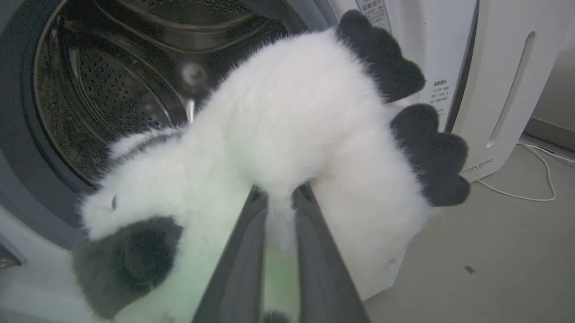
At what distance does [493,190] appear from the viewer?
750 mm

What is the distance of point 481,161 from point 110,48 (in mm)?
1076

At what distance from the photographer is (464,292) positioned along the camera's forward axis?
0.496 m

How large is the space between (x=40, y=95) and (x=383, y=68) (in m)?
0.559

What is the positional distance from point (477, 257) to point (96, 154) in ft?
3.208

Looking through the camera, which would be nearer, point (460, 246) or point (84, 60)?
point (84, 60)

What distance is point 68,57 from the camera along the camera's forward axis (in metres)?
0.429

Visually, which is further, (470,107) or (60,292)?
(470,107)

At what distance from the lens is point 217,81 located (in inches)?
21.34

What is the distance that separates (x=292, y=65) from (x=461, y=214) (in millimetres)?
847

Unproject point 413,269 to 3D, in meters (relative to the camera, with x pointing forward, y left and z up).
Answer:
(0.556, -0.333, -0.296)

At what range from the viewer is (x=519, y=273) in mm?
509

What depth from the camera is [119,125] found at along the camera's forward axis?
0.528 meters

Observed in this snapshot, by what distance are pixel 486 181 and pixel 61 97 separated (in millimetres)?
1278

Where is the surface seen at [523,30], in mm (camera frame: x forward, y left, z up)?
(463, -551, 292)

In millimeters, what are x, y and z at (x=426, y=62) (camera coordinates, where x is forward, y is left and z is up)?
(226, -149, 99)

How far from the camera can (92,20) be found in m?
0.412

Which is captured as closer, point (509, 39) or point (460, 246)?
point (509, 39)

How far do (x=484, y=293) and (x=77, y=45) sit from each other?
3.460 feet

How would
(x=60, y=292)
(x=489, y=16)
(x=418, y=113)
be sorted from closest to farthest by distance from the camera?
(x=418, y=113)
(x=60, y=292)
(x=489, y=16)

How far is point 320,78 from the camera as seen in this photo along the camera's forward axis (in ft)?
0.311

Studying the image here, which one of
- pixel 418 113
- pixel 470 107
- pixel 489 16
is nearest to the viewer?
pixel 418 113

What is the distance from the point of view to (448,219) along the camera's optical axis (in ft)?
2.215
